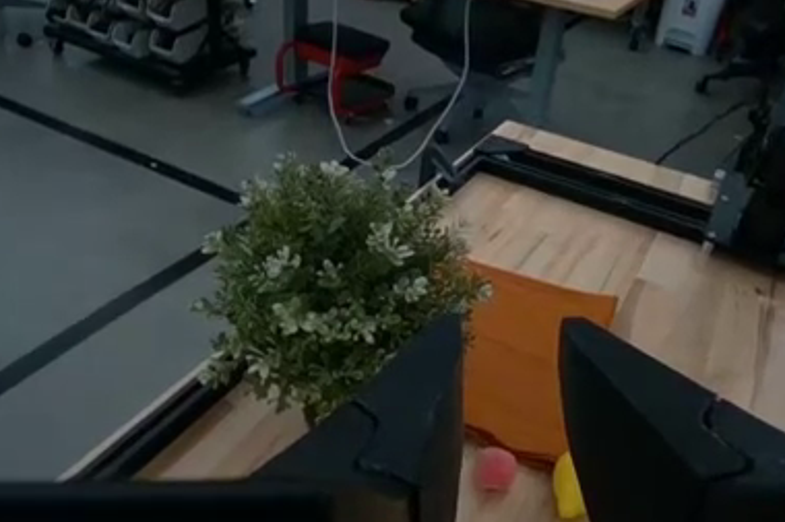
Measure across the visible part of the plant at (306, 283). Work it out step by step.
Actual size ≈ 18.0 cm
Endpoints: (210, 355), (432, 190)
Apparent size = sqrt((432 - 210)^2 + (355 - 190)^2) = 277 px
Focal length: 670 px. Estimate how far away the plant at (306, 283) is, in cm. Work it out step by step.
Distance = focal length * actual size / apparent size = 670 * 18.0 / 277 = 43.5 cm
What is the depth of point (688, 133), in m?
3.424
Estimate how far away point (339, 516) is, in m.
0.039
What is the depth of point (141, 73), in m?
3.330
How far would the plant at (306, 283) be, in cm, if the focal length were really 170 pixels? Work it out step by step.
Distance = focal length * actual size / apparent size = 170 * 18.0 / 277 = 11.0 cm
